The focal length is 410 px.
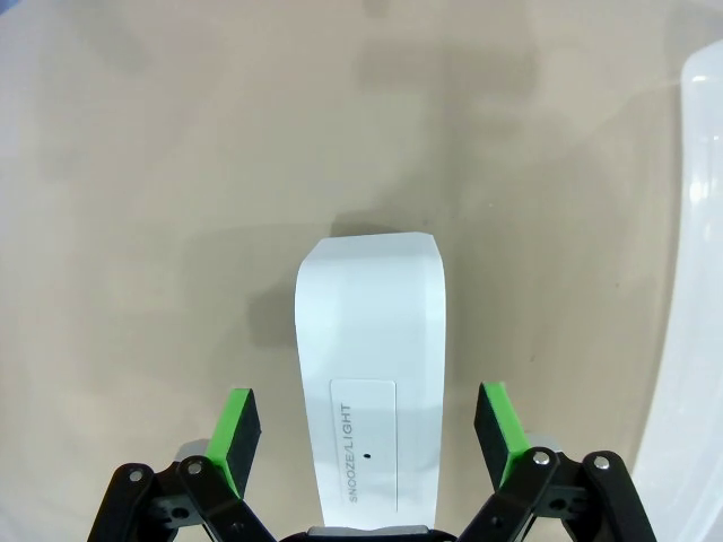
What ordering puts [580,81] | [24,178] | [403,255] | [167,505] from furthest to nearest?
1. [24,178]
2. [580,81]
3. [403,255]
4. [167,505]

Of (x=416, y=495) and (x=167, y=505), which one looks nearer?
(x=167, y=505)

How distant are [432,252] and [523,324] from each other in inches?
3.56

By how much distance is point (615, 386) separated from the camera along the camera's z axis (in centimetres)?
20.6

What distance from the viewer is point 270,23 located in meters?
0.16

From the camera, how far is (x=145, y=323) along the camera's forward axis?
0.682 ft

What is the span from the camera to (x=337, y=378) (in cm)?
13.0

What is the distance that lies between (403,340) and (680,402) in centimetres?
22.6

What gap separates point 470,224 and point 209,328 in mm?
141

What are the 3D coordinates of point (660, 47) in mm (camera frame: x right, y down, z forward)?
(155, -121, 148)

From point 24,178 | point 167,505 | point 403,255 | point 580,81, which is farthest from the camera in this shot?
point 24,178

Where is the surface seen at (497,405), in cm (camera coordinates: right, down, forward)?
(4.2, 3.9, 12.0)

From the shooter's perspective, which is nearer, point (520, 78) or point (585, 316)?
point (520, 78)

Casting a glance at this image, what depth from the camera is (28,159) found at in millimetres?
181

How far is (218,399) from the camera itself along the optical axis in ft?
0.72

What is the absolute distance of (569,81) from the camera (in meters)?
0.16

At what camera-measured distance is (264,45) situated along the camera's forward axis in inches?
6.42

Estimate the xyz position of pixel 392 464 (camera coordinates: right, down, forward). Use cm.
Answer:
(1.1, 6.7, 14.0)

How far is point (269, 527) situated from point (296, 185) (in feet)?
0.77

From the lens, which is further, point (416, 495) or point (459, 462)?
point (459, 462)

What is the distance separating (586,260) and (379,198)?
10.8 centimetres

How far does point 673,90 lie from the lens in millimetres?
154

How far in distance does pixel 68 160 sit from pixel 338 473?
0.21m
